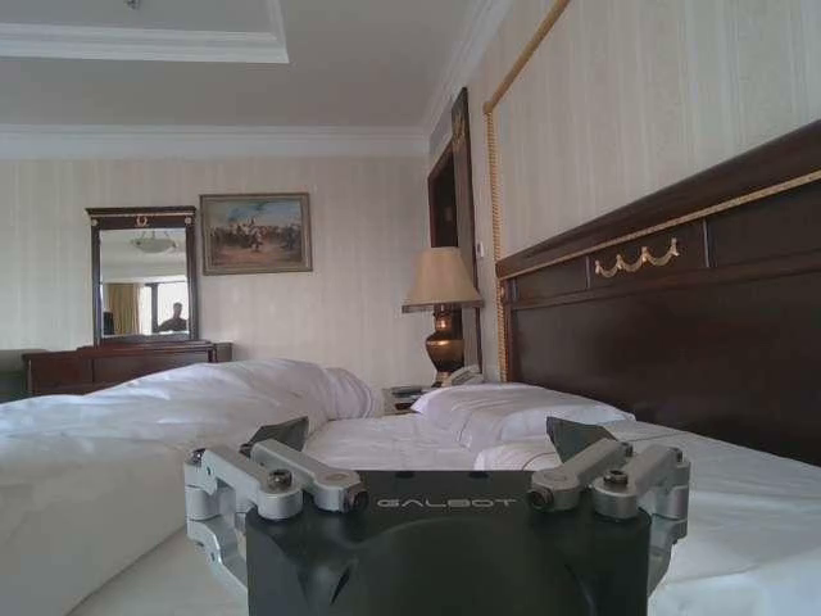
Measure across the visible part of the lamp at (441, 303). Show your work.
Actual span ≈ 57.9 cm
Opposite edges: (421, 254), (464, 357)
Apparent span = √((464 - 421)² + (357 - 254)²) = 112 px
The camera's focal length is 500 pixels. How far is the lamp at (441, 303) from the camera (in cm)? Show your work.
Depth = focal length × actual span / apparent span = 500 × 57.9 / 112 = 258.5 cm
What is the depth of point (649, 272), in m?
1.196
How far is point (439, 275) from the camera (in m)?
2.545
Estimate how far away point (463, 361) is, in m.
2.715
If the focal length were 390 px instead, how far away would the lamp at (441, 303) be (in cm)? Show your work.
Depth = focal length × actual span / apparent span = 390 × 57.9 / 112 = 201.6 cm
